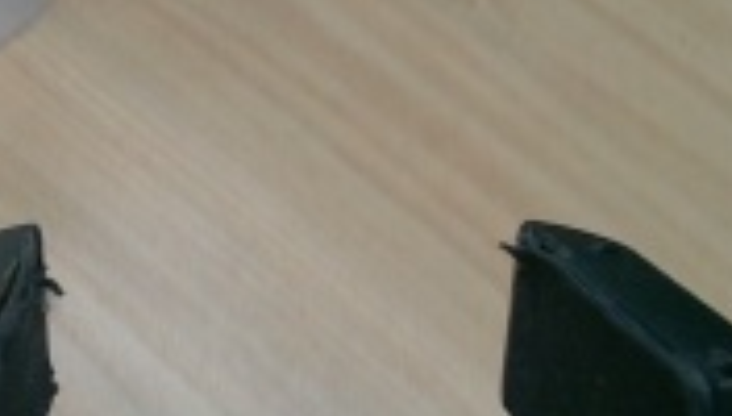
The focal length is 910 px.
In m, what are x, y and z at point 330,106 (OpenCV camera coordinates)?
(-0.010, -0.027, 0.244)

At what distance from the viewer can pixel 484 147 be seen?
0.255m

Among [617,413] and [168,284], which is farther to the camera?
[168,284]

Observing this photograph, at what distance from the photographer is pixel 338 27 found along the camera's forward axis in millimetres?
263

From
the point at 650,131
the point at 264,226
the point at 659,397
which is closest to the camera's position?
the point at 659,397

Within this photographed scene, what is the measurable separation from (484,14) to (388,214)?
0.089 meters

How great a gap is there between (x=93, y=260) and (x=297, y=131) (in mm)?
67

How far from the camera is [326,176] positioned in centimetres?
22.9

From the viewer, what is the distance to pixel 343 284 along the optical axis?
213 mm

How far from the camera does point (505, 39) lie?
28.4cm

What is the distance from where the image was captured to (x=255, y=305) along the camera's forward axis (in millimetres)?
201

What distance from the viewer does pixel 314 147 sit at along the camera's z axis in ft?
0.767

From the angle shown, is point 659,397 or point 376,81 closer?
point 659,397

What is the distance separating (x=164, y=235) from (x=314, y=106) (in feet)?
0.198

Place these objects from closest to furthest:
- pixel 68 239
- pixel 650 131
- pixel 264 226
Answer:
pixel 68 239 < pixel 264 226 < pixel 650 131

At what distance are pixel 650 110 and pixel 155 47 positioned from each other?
0.489ft

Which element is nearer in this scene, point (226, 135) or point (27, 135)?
point (27, 135)

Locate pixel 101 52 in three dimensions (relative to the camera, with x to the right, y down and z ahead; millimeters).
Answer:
(-68, -41, 227)

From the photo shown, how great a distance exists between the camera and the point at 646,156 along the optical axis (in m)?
0.276

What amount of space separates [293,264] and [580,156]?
0.097 m

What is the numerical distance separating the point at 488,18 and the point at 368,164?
0.255ft

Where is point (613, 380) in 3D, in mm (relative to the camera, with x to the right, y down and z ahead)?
(22, 16, 86)

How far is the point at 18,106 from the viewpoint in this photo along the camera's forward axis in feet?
0.683
